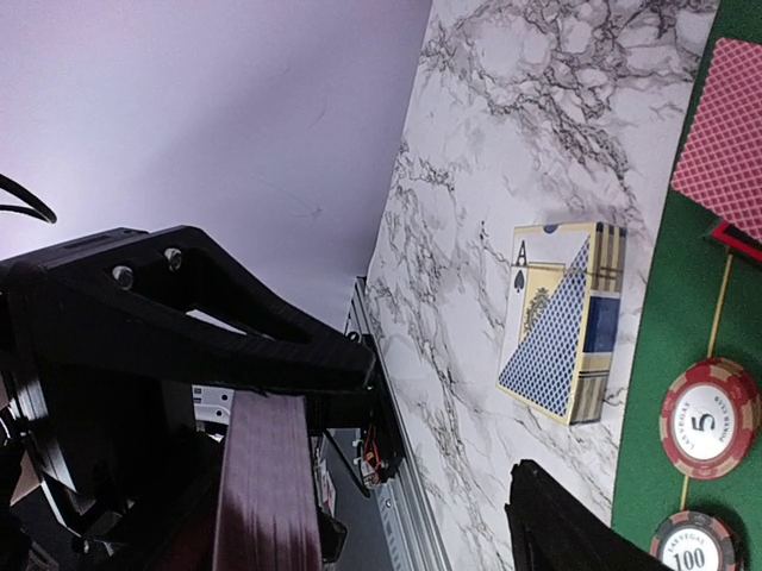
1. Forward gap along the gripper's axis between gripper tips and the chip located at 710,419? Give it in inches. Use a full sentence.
The gripper's remaining advance to be level with the chip located at 710,419 is 0.3 in.
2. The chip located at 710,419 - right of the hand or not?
yes
